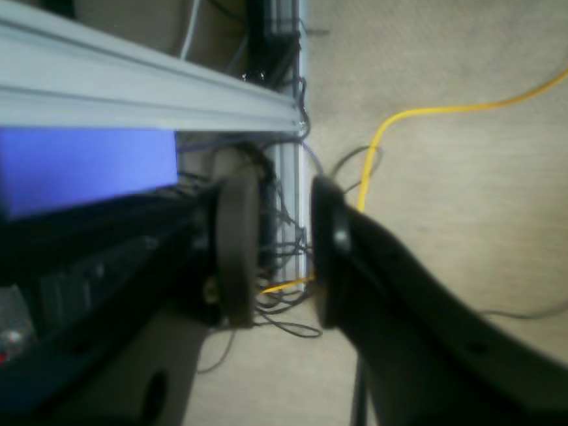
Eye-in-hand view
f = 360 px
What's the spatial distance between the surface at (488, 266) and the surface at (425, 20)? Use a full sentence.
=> A string stretched from the surface at (488, 266) to the surface at (425, 20) would measure 343 millimetres.
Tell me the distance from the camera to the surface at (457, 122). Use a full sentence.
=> From the viewpoint of this photo, the surface at (457, 122) is 482 millimetres away.
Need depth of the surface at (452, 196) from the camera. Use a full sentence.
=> The camera is separated from the surface at (452, 196) by 498 millimetres.
